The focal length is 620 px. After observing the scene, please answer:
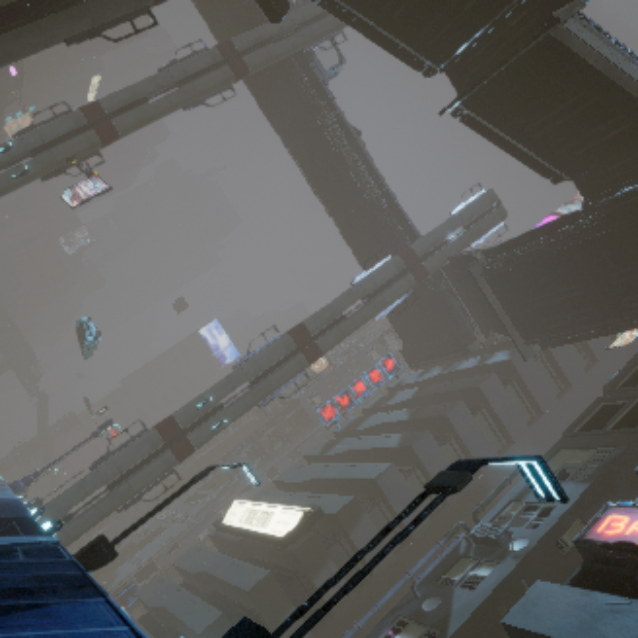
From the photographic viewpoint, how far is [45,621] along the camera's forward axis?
2.57m

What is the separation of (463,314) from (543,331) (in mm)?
8899

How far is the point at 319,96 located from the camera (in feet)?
133

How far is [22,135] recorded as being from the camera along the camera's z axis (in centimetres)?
2923

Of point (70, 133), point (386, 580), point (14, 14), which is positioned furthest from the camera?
point (386, 580)

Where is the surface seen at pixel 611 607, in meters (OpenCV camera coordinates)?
(5.96, 6.10, 13.74)

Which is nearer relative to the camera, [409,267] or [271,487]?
[409,267]

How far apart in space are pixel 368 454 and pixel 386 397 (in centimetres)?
870

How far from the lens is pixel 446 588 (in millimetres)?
19975

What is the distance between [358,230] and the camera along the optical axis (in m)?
43.2

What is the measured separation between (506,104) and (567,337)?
12.4m

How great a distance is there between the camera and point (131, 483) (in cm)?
2786

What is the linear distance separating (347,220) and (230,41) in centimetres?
1350

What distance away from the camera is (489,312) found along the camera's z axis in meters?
37.1

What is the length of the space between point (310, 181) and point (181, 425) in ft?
69.8

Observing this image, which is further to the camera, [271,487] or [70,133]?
[271,487]

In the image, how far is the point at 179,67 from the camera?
112ft

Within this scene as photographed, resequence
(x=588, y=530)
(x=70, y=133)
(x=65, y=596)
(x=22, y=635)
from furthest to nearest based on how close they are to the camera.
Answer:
(x=70, y=133) → (x=588, y=530) → (x=65, y=596) → (x=22, y=635)

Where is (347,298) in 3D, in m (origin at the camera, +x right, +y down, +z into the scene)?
(1.29, -0.99, 36.12)

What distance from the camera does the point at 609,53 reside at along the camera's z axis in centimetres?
2406

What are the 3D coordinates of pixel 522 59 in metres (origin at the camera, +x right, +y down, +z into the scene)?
(6.65, -8.75, 23.77)

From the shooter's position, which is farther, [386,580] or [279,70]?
[279,70]

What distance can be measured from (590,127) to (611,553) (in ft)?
53.2
